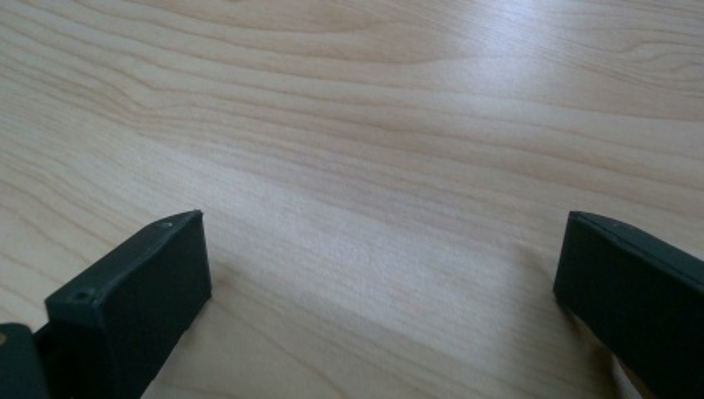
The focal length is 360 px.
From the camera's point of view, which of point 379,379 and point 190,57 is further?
point 190,57

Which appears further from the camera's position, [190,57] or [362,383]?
[190,57]

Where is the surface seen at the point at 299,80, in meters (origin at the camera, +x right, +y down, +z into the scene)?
(-0.019, -0.043, 0.130)

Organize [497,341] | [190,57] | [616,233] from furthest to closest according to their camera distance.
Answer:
[190,57] → [497,341] → [616,233]

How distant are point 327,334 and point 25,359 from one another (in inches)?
2.29

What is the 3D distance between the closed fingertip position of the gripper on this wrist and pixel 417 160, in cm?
2.2

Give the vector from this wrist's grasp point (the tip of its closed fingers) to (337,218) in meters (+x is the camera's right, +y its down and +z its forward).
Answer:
(-0.013, -0.001, -0.007)

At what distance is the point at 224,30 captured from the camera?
14.2cm

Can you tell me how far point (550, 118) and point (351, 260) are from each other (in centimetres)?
8.4

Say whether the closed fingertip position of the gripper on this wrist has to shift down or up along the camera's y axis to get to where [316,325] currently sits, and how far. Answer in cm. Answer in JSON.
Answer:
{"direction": "down", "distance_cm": 2.5}

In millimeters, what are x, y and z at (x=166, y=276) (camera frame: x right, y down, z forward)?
(-35, 15, 68)

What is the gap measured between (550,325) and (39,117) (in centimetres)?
17.2

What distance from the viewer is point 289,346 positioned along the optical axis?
89 mm

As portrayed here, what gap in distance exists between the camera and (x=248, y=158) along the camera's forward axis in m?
0.115

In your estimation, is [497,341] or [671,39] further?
[671,39]

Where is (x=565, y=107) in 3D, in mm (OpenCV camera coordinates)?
(74, -32, 124)

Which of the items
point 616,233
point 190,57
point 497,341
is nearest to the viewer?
point 616,233

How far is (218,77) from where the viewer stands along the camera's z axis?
0.429ft

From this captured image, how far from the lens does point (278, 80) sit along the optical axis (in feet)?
0.427

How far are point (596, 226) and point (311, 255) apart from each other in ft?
0.220

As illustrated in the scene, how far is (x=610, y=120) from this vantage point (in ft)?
0.398

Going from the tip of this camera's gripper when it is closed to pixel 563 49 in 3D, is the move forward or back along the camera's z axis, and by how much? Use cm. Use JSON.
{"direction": "forward", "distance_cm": 2.5}

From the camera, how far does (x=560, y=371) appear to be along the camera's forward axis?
8.6 cm

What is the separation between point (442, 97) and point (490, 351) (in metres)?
0.083

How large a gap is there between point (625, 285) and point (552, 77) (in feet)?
0.301

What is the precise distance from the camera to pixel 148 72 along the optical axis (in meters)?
0.132

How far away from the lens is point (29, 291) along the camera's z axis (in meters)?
0.096
